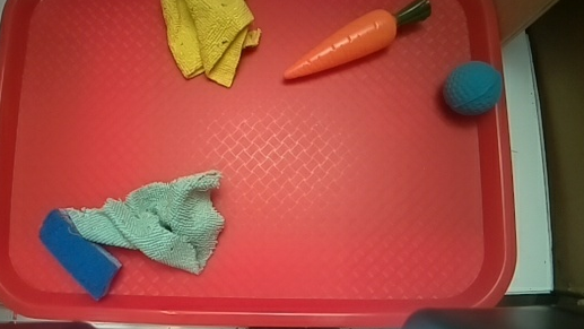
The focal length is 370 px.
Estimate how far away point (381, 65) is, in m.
0.29
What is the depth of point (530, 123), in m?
0.28
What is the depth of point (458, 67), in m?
0.29
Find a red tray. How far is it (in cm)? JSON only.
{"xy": [364, 199], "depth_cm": 28.4}
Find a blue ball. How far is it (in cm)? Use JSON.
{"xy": [472, 89], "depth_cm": 26.6}
